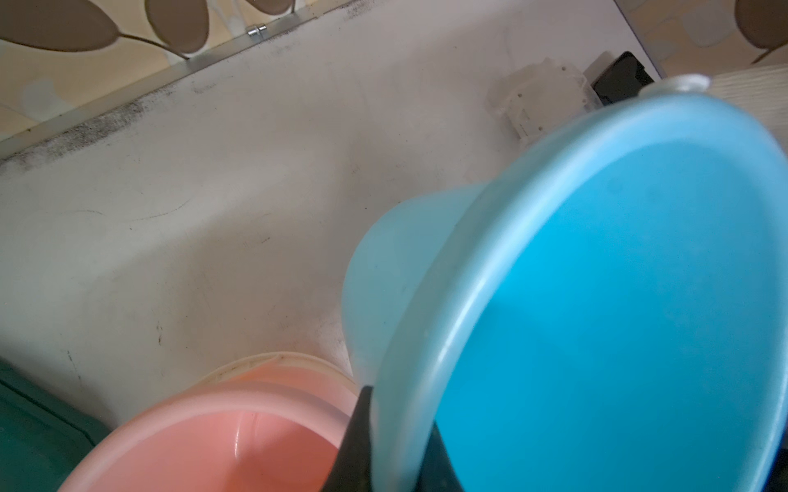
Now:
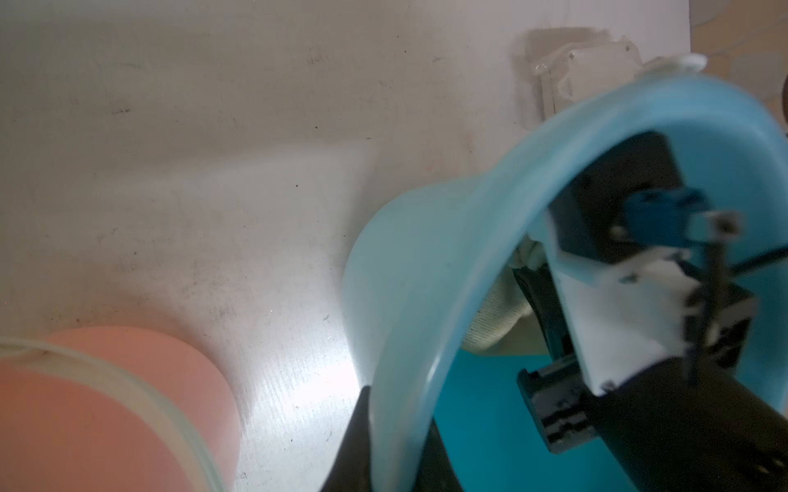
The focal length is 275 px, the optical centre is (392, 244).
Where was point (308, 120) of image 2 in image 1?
[360, 206]
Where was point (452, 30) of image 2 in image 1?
[433, 114]
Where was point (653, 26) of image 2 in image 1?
[589, 35]
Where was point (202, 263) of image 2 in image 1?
[322, 312]
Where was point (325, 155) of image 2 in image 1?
[375, 223]
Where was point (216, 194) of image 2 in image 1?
[321, 268]
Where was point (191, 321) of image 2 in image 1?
[324, 350]
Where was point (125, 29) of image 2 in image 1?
[260, 198]
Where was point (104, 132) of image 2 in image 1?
[260, 254]
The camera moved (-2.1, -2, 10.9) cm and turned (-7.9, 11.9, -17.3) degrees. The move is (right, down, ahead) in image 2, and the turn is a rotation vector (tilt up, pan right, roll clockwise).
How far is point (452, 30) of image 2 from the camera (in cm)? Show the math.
Same point in image 1: (433, 114)
Lens distortion: small, but non-square pixels can throw off triangulation
Depth: about 26.1 cm
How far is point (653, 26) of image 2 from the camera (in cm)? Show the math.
Same point in image 1: (589, 35)
Lens distortion: small, but non-square pixels can throw off triangulation
Depth: about 33.7 cm
